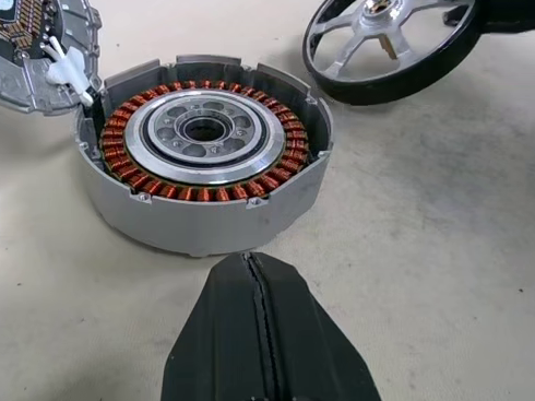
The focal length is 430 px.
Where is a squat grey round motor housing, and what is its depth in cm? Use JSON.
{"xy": [192, 228], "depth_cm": 13.4}
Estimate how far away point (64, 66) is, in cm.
15.6
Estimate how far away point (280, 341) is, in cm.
6.6
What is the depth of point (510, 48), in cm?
26.2
